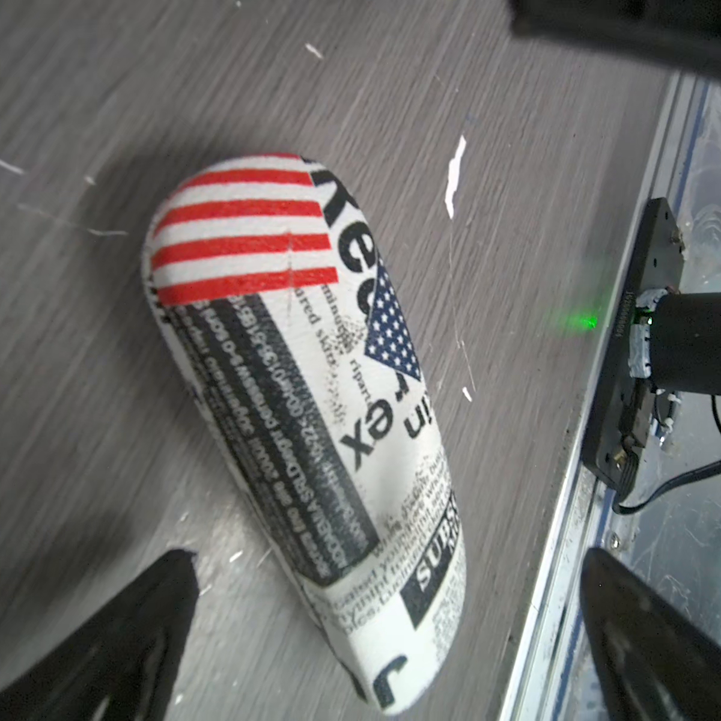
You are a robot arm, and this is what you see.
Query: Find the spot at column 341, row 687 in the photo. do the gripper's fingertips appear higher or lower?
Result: Higher
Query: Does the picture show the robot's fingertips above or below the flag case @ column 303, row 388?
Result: Below
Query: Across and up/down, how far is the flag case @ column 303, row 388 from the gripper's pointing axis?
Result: Left 1.6 centimetres and up 4.0 centimetres
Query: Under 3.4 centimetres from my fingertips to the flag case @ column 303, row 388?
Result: No
